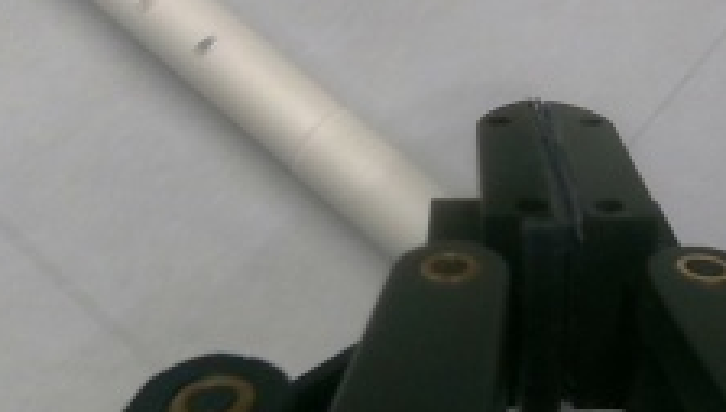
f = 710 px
In this image, the depth of point (588,163) is roughly 9 centimetres.
Seen from the camera, point (189,144) lies at a depth of 12 centimetres.
Relative to the camera, point (69,235) sits at a depth of 12 centimetres.
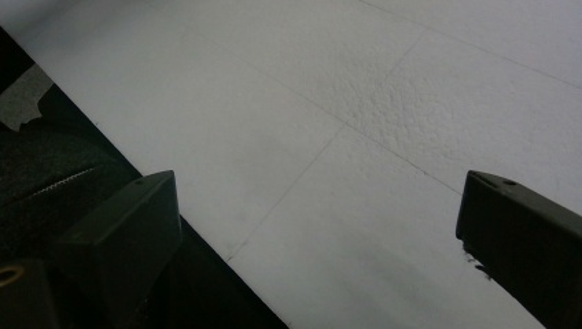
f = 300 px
In this image, the depth of point (207,230) is roughly 18 centimetres.
Seen from the camera, point (434,115) lies at a depth of 18 centimetres.
Relative to the camera, point (474,310) sits at a depth of 14 centimetres.
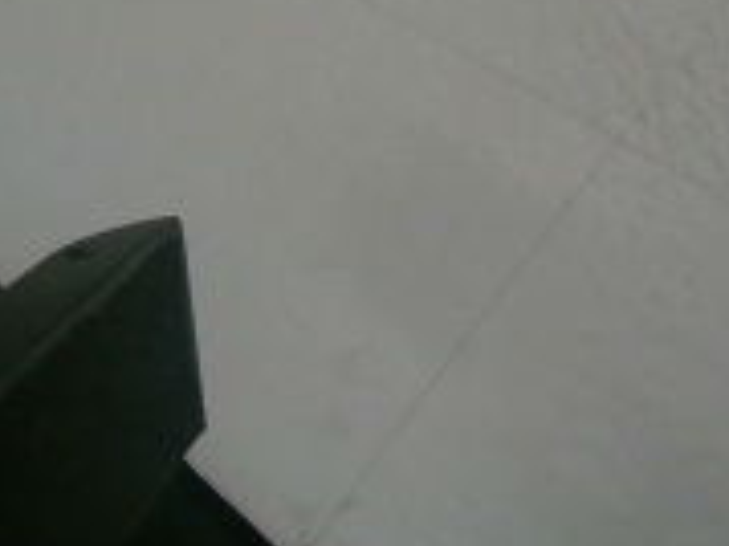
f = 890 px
In this image, the depth of point (494,14) is roughly 21 centimetres.
Seen from the camera, point (63,323) lies at a depth of 7 centimetres.
Relative to the camera, point (429,34) sits at a depth of 22 centimetres.
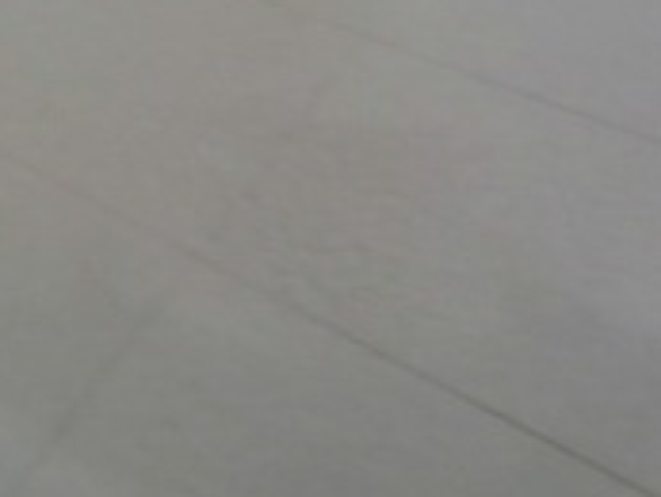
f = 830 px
In this image, the depth of point (173,311) is roughly 21 centimetres.
Seen from the camera, point (311,284) lies at a depth of 21 centimetres.
Relative to the camera, point (647,307) sits at a depth of 21 centimetres.
